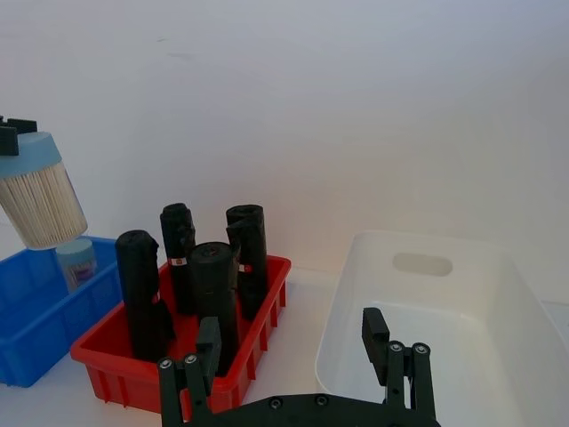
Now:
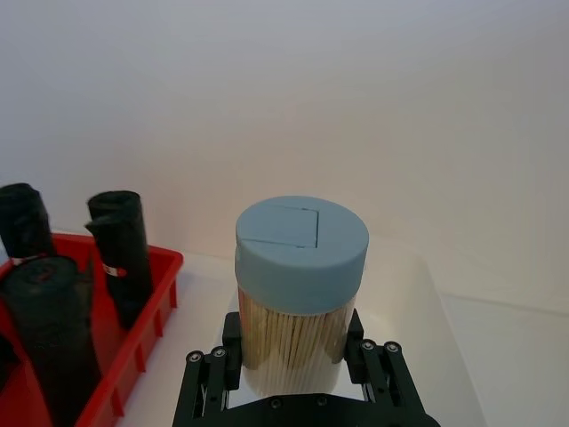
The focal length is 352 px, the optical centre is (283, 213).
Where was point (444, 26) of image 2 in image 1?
[506, 55]
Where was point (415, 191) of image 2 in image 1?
[495, 200]
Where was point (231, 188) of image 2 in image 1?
[326, 208]
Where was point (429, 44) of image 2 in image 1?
[494, 71]
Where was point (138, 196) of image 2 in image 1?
[261, 208]
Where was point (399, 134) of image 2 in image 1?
[474, 149]
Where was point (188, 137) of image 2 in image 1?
[291, 167]
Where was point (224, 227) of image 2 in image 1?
[320, 243]
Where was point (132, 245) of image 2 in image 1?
[257, 245]
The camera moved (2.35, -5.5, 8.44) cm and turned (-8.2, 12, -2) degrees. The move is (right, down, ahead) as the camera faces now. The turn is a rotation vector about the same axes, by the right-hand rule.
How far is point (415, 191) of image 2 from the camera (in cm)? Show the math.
In image 1: (495, 200)
Lens distortion: small
With the camera's turn undone = (495, 200) rotated by (8.2, -12, 2) degrees = (408, 158)
Shift in y = 158 - 191 = -33 px
Pixels from centre = 158 - 213 = -55 px
Depth = (focal length · move down - pixels from centre · move ahead) / shift = (352 · (-5.5) - (-55) · 8.44) / (-33) = (-1936 - (-464.2)) / (-33) = -1471.8 / (-33) = 44.6 cm
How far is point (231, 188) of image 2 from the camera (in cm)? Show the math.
In image 1: (326, 208)
Lens distortion: small
With the camera's turn undone = (326, 208) rotated by (8.2, -12, 2) degrees = (253, 157)
Shift in y = 157 - 188 = -31 px
Pixels from centre = 157 - 213 = -56 px
Depth = (focal length · move down - pixels from centre · move ahead) / shift = (352 · (-5.5) - (-56) · 8.44) / (-31) = (-1936 - (-472.64)) / (-31) = -1463.36 / (-31) = 47.2 cm
